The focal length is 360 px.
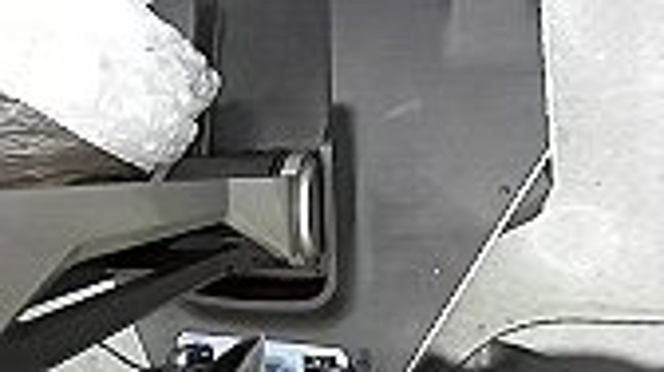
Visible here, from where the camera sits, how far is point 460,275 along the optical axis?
1.155 feet

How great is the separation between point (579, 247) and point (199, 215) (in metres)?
0.62

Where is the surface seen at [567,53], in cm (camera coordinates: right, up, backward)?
(38.5, 21.7, -58.2)

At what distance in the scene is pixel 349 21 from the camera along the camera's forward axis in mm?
411

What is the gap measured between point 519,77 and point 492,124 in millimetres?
55

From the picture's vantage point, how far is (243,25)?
0.48m

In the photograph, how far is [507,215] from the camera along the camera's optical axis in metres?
0.35

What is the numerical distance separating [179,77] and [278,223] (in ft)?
0.63

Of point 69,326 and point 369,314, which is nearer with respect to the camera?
point 69,326

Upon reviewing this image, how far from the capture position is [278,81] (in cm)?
45.9

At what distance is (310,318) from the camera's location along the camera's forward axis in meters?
0.39

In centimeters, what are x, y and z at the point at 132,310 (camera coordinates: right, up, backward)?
(-9.7, -6.1, -17.4)

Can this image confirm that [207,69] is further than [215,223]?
Yes

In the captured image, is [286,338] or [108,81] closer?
[108,81]

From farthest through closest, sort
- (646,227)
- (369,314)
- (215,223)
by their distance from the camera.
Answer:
(646,227), (369,314), (215,223)

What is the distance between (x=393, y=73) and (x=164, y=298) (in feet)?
1.04

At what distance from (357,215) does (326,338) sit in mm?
135

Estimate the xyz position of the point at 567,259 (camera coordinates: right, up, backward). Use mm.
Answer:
(394, -123, -596)

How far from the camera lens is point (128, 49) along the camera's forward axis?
306 millimetres

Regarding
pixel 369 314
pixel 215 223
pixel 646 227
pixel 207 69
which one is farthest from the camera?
pixel 646 227

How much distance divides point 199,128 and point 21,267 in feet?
1.11

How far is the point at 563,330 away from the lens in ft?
1.97

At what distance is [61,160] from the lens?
294 millimetres
